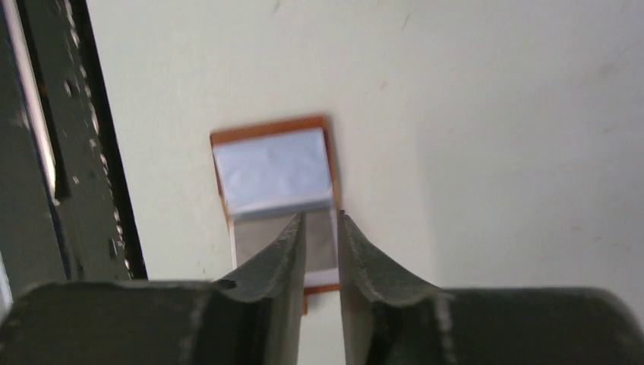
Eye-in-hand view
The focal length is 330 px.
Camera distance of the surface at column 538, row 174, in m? 0.286 metres from the camera.
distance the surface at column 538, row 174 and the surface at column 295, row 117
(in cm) About 22.0 centimetres, straight-line.
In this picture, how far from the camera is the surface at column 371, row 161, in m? The surface at column 371, row 161 sits about 0.292 metres away.
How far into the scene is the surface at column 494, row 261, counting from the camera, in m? Depth: 0.294 metres.
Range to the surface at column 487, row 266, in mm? 294 millimetres or so.
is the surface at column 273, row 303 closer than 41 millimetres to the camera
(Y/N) N
